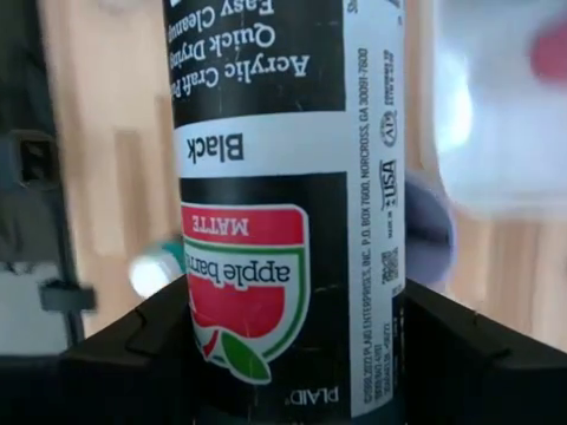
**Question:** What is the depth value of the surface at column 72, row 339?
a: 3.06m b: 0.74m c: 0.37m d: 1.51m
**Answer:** c

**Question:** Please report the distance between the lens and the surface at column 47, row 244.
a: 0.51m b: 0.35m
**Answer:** b

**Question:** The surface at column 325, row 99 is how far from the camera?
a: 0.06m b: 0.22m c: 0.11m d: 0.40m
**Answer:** a

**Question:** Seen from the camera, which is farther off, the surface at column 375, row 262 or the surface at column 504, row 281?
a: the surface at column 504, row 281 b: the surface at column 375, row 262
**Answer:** a

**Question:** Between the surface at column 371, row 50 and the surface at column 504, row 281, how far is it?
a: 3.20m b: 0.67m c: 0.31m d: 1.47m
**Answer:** c

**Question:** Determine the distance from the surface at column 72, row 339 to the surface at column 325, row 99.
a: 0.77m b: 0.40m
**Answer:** b

